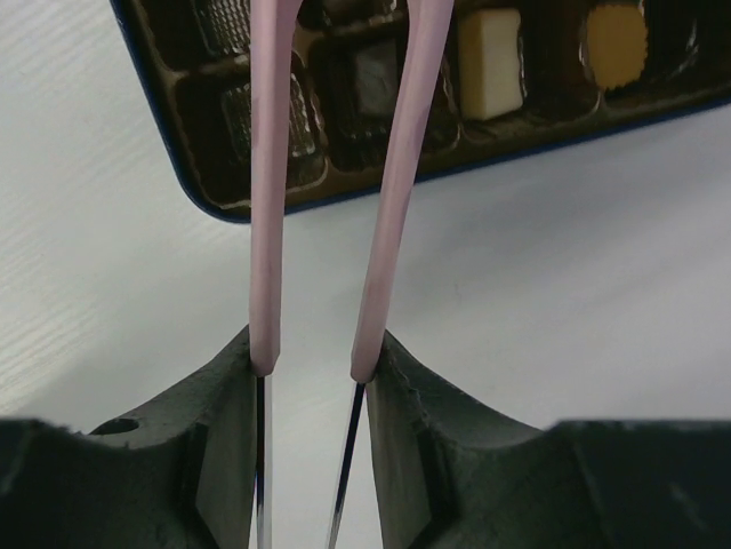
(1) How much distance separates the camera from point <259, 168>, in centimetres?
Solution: Maybe 9.6 centimetres.
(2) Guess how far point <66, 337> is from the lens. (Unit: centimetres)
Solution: 23.1 centimetres from the camera.
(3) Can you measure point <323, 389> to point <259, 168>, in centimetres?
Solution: About 17.3 centimetres, straight-line.
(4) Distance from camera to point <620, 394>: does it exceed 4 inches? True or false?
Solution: True
